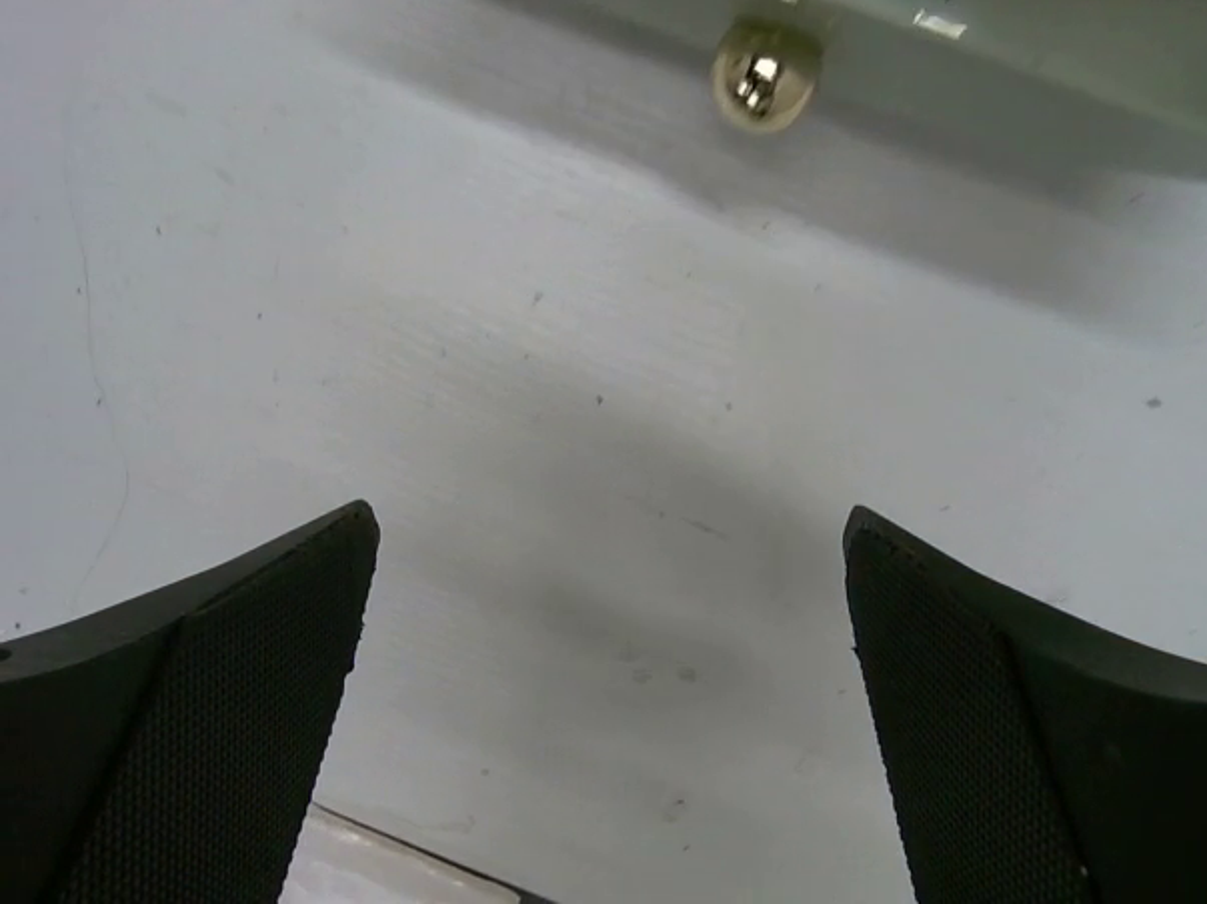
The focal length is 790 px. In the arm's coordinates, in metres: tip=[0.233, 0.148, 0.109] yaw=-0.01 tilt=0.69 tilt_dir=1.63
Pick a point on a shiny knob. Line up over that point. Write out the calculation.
Shiny knob: pixel (767, 65)
Where the gripper would land: (638, 430)
Gap right in the picture: about 0.030 m
Gap up in the picture: about 0.088 m
Picture right, in the arm's axes = (cos(yaw), sin(yaw)) = (cos(-0.01), sin(-0.01)) = (1.000, -0.010)
Picture up, in the arm's axes = (-sin(yaw), cos(yaw)) = (0.010, 1.000)
Move = gap right * picture right + gap up * picture up = 0.030 * (1.000, -0.010) + 0.088 * (0.010, 1.000) = (0.031, 0.088) m
New position = tip + move = (0.233, 0.148) + (0.031, 0.088) = (0.264, 0.236) m
Distance to move = sqrt(0.031^2 + 0.088^2) = 0.093 m
Lined up already (within 0.02 m)? 0.093 >= 0.02, so no
